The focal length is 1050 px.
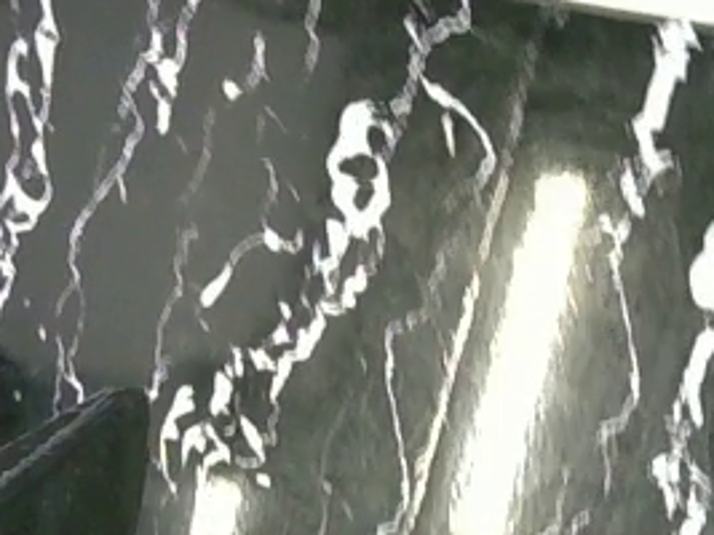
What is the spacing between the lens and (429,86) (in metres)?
0.34

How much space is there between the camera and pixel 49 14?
434 millimetres

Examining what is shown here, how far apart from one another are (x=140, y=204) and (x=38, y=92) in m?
0.07

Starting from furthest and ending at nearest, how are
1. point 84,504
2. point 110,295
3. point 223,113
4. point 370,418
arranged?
point 110,295 → point 223,113 → point 370,418 → point 84,504

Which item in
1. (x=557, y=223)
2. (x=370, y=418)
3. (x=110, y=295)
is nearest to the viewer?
(x=557, y=223)

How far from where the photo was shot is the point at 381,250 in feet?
1.17

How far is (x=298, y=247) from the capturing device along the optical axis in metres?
0.37

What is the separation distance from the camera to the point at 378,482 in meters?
0.36

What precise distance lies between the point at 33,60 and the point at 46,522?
1.176 ft

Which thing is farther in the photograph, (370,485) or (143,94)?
(143,94)

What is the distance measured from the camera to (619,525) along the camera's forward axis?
0.31 metres

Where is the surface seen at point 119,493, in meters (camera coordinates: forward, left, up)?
(0.138, 0.031, -0.029)

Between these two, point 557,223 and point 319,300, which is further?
point 319,300

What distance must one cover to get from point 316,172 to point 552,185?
8.7 cm

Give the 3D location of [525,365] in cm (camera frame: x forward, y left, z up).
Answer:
(32.8, -5.3, -3.1)

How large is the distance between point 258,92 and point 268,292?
7.2 centimetres

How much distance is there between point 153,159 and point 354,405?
0.412 feet

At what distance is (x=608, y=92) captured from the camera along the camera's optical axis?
1.029ft

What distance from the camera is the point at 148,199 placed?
0.41m

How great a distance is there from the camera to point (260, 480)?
38.1 centimetres

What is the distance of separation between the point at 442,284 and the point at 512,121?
57 millimetres

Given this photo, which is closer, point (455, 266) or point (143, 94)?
point (455, 266)

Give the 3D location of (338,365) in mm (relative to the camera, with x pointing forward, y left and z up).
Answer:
(364, 6, -34)
